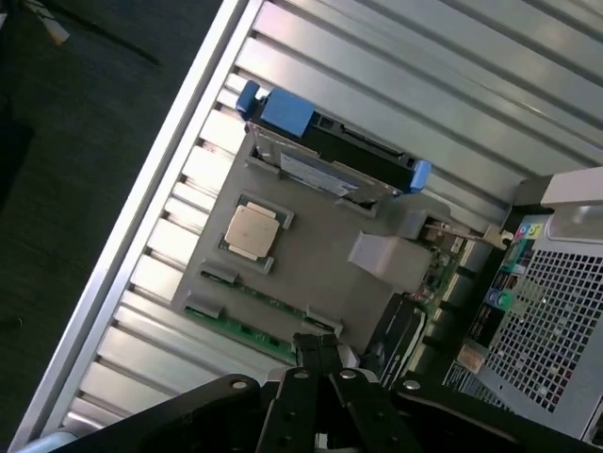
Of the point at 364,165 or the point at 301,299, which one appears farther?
the point at 301,299

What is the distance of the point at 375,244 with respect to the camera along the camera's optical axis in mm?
296

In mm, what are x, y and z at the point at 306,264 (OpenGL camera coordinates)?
(6, -33, -364)

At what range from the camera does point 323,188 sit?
336 mm

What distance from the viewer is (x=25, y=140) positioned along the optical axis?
1.19 meters

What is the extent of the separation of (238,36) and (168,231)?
0.675 ft

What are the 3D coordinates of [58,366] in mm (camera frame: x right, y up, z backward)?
(-241, -135, -365)

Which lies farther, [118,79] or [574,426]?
[118,79]

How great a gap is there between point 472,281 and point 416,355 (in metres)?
0.09

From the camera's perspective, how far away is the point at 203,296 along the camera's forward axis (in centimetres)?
36.1

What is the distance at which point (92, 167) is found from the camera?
1.19 m

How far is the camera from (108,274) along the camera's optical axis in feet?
1.20

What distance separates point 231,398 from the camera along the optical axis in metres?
0.09

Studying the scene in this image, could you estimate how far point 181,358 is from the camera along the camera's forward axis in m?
0.37

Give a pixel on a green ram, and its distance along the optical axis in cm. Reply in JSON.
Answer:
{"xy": [243, 328], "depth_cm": 35.3}

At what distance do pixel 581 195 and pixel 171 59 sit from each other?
1.24 meters

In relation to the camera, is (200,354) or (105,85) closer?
(200,354)

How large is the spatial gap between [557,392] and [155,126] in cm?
122.9
